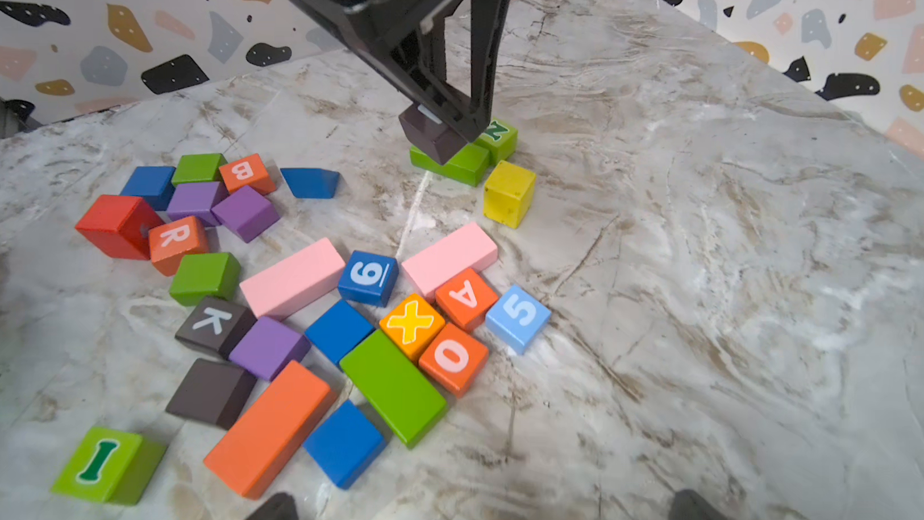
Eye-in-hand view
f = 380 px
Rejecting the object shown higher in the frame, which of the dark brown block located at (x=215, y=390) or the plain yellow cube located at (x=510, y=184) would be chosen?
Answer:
The dark brown block.
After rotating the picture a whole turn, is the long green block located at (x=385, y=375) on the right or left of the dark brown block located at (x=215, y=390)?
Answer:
Right.
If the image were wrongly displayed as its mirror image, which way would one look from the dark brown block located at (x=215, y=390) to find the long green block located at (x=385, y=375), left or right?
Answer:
Left.
